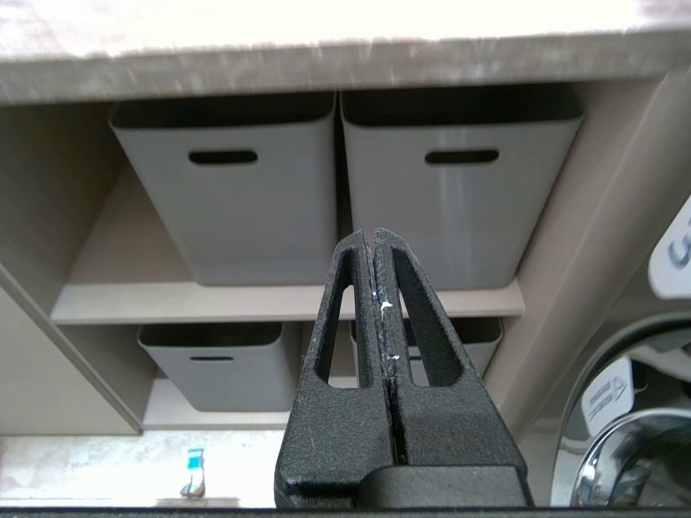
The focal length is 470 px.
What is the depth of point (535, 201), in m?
0.557
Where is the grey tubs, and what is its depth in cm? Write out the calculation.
Location: (230, 195)
Edges: (147, 192), (335, 188)
Size in the image = √((335 - 147)² + (192 - 188)²) = 188 px
Real size ≈ 23.3 cm
Depth = focal length × real size / size in the image = 470 × 23.3 / 188 = 58.2 cm
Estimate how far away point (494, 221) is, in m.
0.582
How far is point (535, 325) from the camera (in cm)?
64.4
